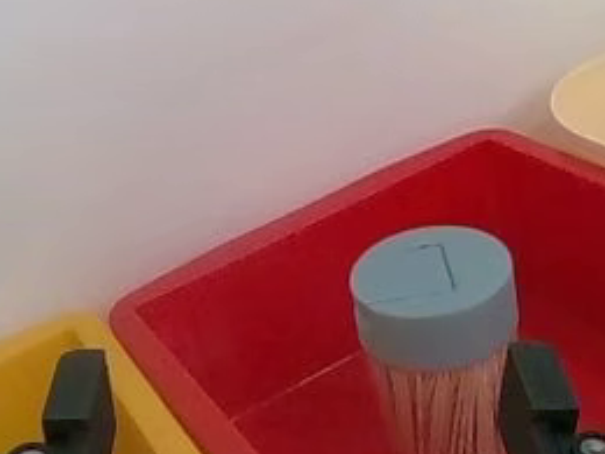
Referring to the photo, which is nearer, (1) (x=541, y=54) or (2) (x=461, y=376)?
(2) (x=461, y=376)

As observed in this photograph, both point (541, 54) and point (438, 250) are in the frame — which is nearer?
point (438, 250)

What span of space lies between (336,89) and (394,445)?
0.478 ft

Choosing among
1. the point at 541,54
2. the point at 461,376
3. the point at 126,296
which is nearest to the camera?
the point at 461,376

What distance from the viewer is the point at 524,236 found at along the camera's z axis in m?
0.396

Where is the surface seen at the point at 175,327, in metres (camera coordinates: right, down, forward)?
(-0.048, 0.038, 0.343)

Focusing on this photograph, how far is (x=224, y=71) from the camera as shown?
34.6 centimetres

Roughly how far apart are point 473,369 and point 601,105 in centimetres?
19.6

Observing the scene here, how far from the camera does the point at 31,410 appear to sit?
0.327 metres

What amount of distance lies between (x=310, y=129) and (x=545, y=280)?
12.1 cm

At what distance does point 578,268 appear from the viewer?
37.2 centimetres

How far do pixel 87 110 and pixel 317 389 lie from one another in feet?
0.482

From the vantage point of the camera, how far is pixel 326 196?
382 millimetres

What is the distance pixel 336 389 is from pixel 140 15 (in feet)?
0.546

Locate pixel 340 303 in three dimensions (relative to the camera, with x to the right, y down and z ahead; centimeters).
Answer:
(1.6, 3.2, 38.0)

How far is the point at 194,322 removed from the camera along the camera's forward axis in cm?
34.6

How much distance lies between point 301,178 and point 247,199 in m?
0.026

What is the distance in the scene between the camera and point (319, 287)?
1.222ft

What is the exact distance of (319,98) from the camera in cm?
37.2

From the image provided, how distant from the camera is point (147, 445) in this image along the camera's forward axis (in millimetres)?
270

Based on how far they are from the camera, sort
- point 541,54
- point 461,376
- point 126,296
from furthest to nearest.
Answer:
point 541,54 > point 126,296 > point 461,376

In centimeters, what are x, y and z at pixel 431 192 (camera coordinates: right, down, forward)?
(5.4, -1.4, 38.9)
